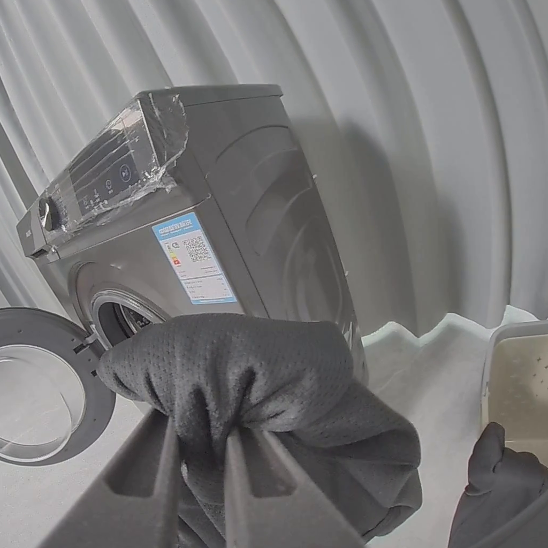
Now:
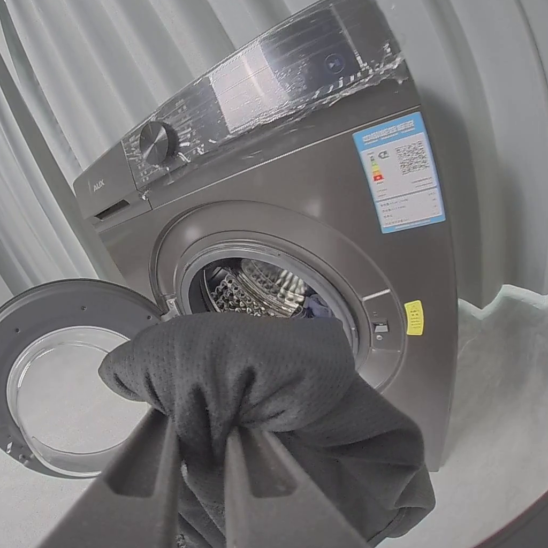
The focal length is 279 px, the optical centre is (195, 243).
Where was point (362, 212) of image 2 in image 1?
[176, 285]
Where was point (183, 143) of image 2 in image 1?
[62, 217]
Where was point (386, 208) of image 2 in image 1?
[189, 286]
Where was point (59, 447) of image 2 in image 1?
[8, 438]
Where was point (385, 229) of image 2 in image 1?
[193, 301]
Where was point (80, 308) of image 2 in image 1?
[17, 331]
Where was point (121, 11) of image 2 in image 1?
[76, 48]
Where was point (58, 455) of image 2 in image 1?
[6, 445]
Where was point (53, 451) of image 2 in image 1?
[3, 441]
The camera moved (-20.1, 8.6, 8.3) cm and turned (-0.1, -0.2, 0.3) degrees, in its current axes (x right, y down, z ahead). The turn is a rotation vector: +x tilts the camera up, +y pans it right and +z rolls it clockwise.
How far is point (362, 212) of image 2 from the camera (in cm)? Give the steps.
Match in image 1: (176, 285)
Lens distortion: too large to triangulate
Depth ≈ 26.8 cm
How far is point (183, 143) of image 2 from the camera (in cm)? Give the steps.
Match in image 1: (62, 217)
Lens distortion: too large to triangulate
Depth ≈ 34.7 cm
